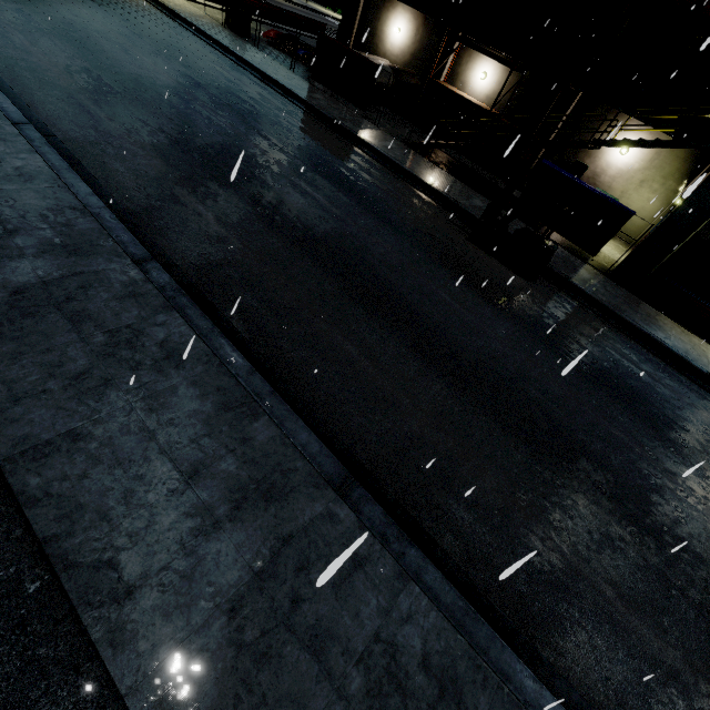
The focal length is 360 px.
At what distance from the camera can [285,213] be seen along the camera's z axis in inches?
367

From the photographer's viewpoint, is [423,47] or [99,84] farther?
[423,47]

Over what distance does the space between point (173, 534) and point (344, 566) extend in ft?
6.03

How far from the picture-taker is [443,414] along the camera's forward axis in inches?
251

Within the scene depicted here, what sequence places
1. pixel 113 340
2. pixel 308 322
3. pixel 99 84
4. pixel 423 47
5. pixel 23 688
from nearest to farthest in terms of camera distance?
1. pixel 23 688
2. pixel 113 340
3. pixel 308 322
4. pixel 99 84
5. pixel 423 47

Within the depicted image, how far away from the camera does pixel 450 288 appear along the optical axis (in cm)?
959

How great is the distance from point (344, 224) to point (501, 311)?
4.99 metres

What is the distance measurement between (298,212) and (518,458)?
7922mm

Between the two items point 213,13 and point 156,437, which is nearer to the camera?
point 156,437

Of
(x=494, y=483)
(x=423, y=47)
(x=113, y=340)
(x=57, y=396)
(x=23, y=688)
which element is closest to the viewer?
(x=23, y=688)

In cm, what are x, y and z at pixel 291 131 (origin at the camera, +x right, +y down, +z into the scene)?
(-246, -863, 1371)

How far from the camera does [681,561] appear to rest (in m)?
5.95

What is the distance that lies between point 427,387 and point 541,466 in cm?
243

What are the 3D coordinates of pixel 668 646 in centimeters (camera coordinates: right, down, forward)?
(431, 400, 488)

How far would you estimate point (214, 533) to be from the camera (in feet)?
12.3

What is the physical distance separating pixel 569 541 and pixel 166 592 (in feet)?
18.2

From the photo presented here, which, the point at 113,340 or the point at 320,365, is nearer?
the point at 113,340

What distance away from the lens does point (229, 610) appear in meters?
3.36

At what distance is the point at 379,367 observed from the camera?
6.64m

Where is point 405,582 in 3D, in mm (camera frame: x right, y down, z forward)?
(575, 2596, 4043)

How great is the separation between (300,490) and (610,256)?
18.7 metres

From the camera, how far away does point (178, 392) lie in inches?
184

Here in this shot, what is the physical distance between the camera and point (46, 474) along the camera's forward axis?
11.8 feet
